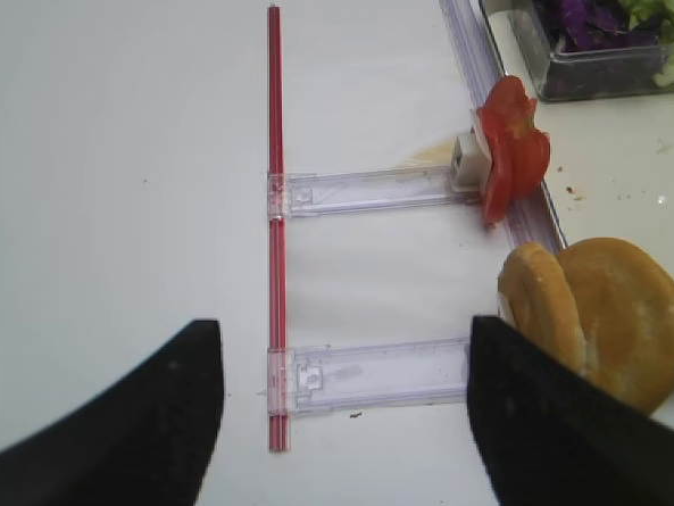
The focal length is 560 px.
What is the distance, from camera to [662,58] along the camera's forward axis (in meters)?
0.407

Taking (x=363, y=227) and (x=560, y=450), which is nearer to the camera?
(x=560, y=450)

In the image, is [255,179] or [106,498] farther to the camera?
[255,179]

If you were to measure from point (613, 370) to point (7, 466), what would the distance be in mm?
271

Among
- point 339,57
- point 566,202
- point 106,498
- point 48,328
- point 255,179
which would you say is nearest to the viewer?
point 106,498

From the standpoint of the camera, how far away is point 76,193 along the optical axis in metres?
0.416

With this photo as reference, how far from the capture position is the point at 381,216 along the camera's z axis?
39.2 cm

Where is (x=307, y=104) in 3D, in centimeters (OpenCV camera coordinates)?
(-2.4, -12.2, 45.2)

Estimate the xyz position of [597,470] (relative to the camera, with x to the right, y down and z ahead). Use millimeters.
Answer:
(30, 25, 67)

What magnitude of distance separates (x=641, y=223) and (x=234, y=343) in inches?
11.07

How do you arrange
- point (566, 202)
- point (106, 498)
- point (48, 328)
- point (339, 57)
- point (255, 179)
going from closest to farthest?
1. point (106, 498)
2. point (48, 328)
3. point (566, 202)
4. point (255, 179)
5. point (339, 57)

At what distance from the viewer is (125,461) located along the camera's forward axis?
0.237 feet

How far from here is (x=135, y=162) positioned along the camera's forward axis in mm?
429

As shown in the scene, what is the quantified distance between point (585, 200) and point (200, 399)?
35.2cm

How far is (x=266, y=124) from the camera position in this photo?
44.3 centimetres

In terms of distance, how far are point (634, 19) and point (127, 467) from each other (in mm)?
497

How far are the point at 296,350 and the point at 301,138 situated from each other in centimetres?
17.4

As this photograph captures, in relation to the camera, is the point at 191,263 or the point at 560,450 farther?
the point at 191,263

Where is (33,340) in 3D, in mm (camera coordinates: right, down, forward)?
(-191, 55, 358)

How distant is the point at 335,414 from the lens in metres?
0.325

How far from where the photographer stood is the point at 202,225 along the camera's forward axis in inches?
15.58

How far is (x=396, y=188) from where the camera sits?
1.326 feet

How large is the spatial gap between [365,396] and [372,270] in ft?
0.274
